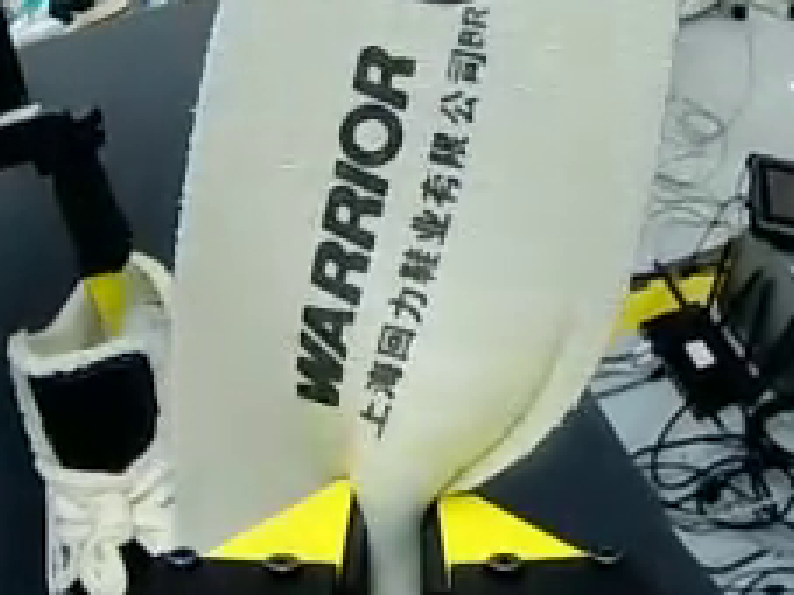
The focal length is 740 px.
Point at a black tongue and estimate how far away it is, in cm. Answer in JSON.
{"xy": [99, 411], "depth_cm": 29.3}
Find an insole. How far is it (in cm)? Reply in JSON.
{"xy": [449, 8], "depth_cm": 9.3}
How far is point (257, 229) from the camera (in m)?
0.106
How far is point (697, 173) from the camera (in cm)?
168.2
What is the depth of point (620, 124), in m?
0.096
